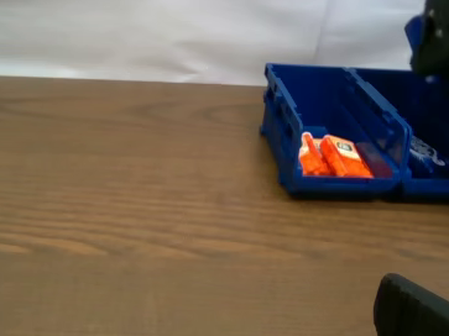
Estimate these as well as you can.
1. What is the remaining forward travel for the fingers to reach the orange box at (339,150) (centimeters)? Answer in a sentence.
Only counting the approach direction, the orange box at (339,150) is forward of the fingertip plane by 28.8 centimeters.
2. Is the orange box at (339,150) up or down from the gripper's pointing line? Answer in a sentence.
In the tool frame, the vertical direction toward the orange box at (339,150) is down.
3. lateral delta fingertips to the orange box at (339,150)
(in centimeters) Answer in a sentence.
Taken left-right from the claw, the orange box at (339,150) is located 14.4 centimeters to the right.
